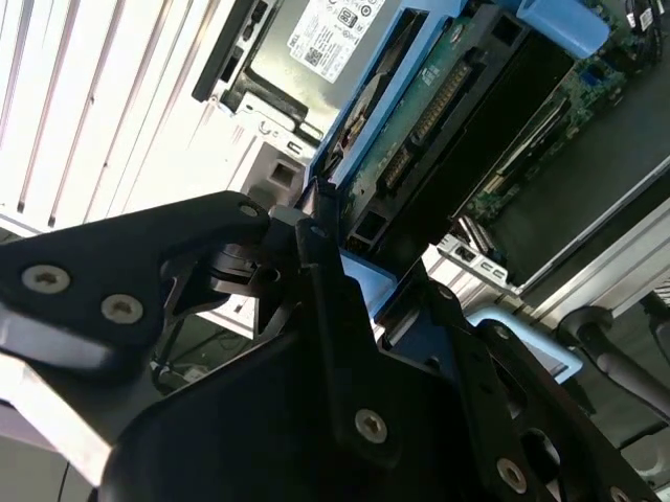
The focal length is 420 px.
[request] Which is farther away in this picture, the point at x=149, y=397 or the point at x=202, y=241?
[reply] The point at x=202, y=241
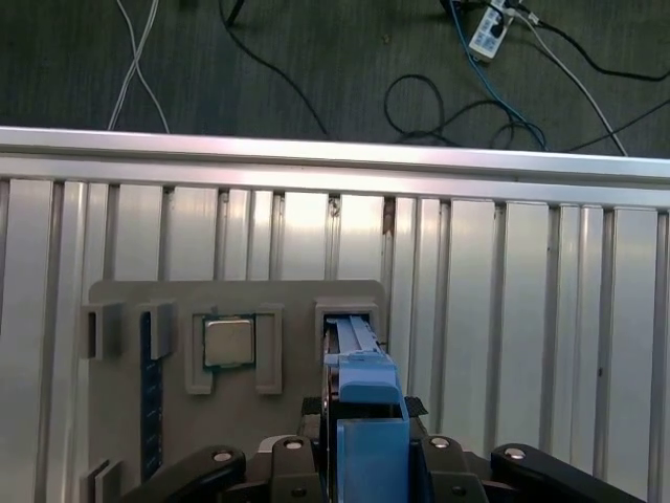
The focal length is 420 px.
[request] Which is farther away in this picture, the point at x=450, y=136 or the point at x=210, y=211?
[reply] The point at x=450, y=136
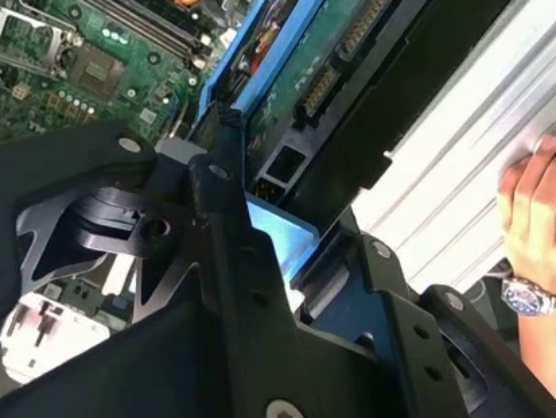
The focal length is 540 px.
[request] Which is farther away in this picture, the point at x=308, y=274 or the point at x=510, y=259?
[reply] The point at x=510, y=259
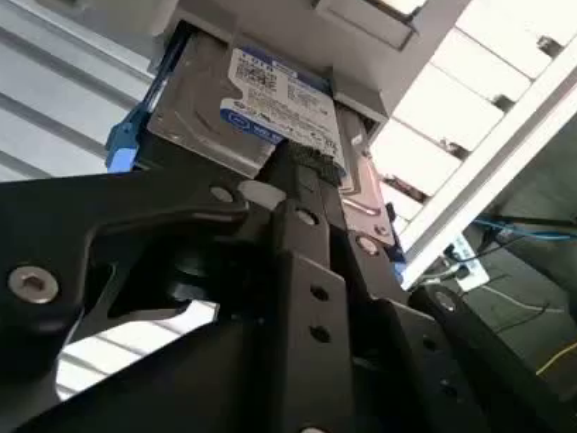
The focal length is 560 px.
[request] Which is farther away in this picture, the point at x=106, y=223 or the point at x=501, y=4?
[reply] The point at x=501, y=4
